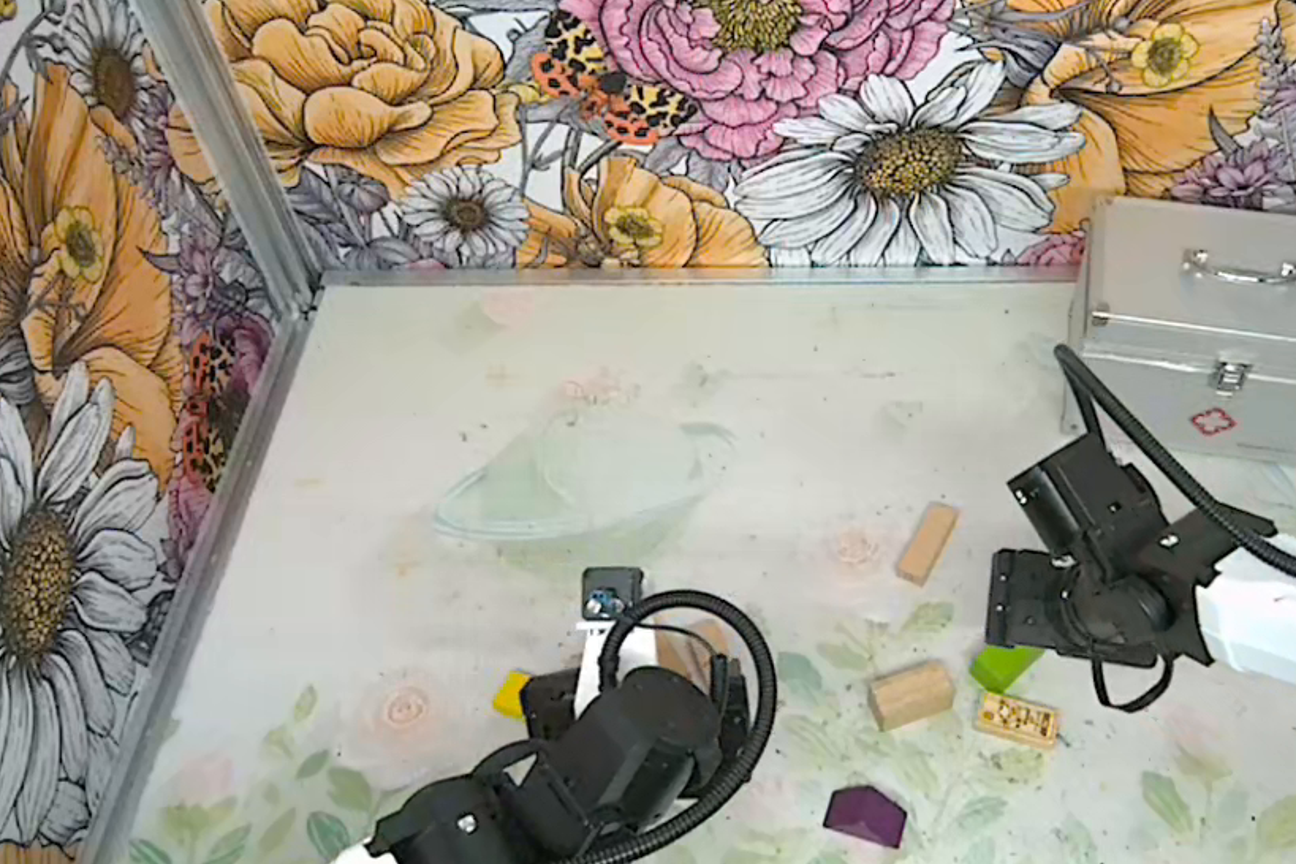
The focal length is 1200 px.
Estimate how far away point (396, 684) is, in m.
0.957
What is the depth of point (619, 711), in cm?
58.9
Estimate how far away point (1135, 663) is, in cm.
81.3
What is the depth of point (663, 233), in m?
1.242
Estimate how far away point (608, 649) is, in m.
0.684
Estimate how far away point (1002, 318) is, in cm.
121.7
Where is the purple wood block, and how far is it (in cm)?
(869, 814), 87.7 cm
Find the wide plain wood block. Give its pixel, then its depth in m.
(904, 690), 0.920 m
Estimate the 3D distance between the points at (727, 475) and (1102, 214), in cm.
40.9
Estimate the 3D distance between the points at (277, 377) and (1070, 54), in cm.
84.0
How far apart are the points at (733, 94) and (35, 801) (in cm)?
78.6
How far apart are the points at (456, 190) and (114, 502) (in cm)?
42.4
